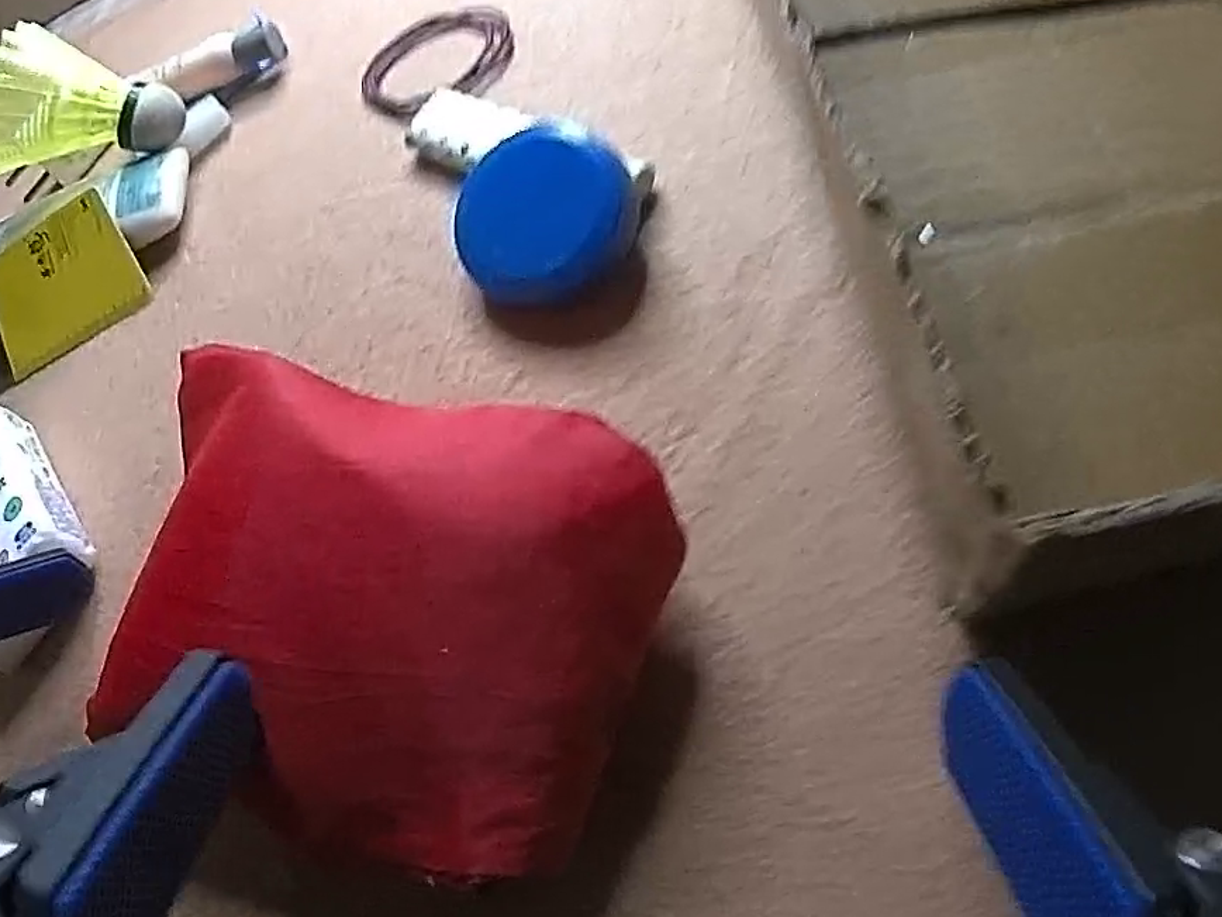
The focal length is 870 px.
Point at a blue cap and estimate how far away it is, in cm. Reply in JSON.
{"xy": [546, 210], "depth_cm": 21.9}
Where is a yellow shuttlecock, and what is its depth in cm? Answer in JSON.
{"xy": [45, 102], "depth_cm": 26.5}
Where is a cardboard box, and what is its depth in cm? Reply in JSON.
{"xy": [1219, 228], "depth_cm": 18.1}
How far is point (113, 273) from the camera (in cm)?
28.0
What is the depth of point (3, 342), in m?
0.288
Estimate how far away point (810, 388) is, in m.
0.202
